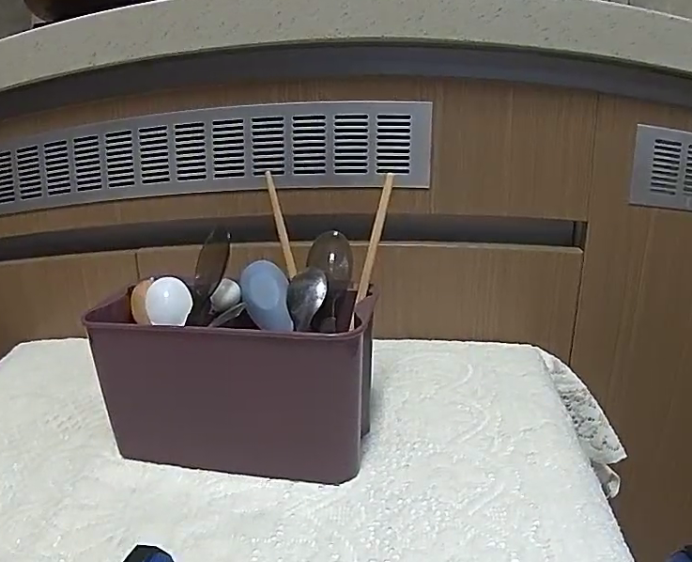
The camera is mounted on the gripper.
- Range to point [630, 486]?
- Around 60.7 centimeters.
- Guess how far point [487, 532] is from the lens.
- It's roughly 30.3 centimeters from the lens.
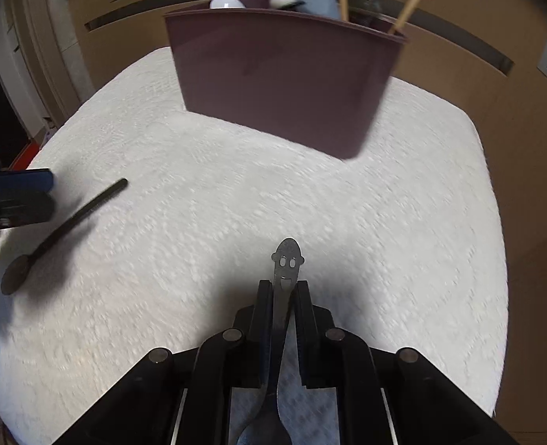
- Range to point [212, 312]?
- Around 12.2 centimeters.
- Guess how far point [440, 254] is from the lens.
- It's roughly 14.0 centimeters from the lens.
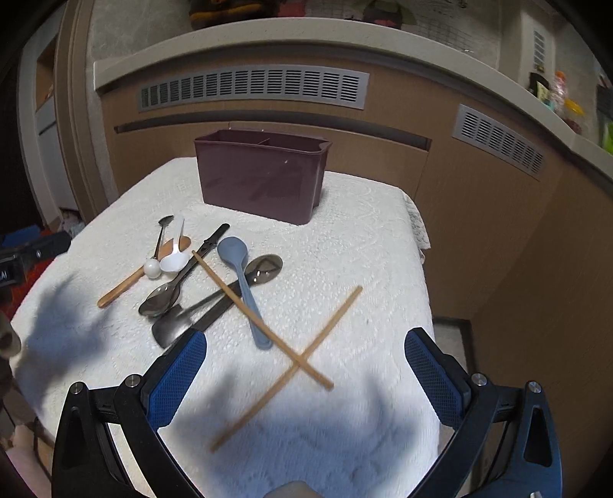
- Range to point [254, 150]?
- Around 26.5 centimeters.
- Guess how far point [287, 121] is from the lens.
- It's roughly 44.2 centimeters from the lens.
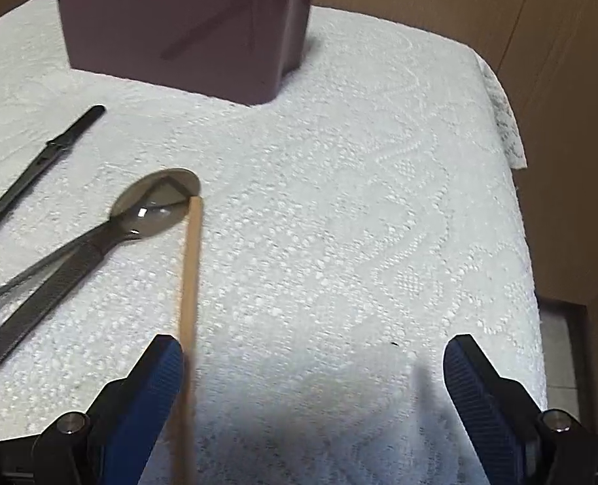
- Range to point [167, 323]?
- Around 14.7 centimeters.
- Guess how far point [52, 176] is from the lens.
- It's roughly 18.7 centimeters from the lens.
